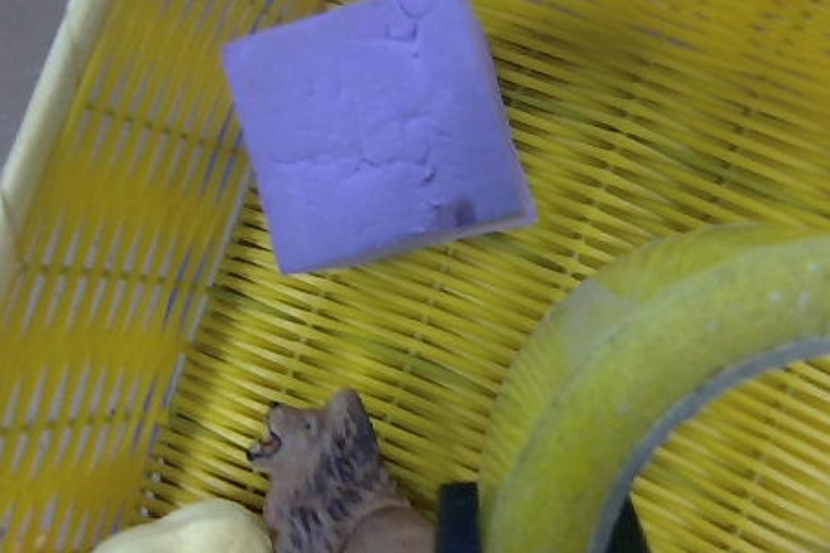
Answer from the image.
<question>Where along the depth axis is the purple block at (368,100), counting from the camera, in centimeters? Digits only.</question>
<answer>19.7</answer>
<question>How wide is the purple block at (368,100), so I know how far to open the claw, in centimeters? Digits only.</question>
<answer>6.0</answer>
